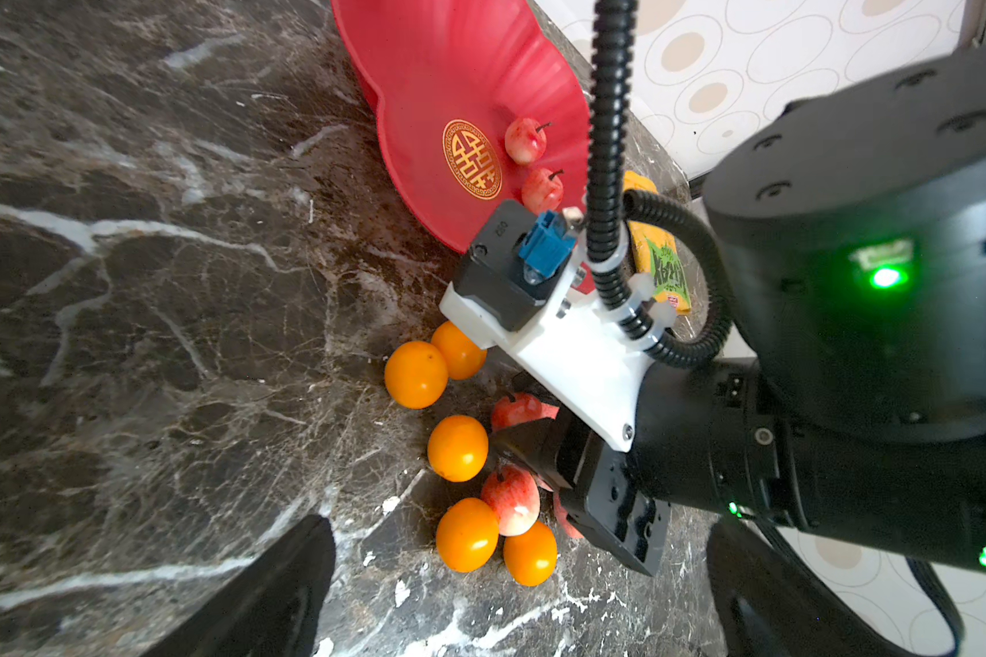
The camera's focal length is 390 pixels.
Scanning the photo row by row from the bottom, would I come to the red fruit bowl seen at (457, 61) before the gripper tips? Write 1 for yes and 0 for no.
0
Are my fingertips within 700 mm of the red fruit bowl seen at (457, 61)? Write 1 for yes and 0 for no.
1
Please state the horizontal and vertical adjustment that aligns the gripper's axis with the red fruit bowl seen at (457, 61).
left 48 mm; up 120 mm
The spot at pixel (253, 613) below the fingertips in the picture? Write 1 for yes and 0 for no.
1
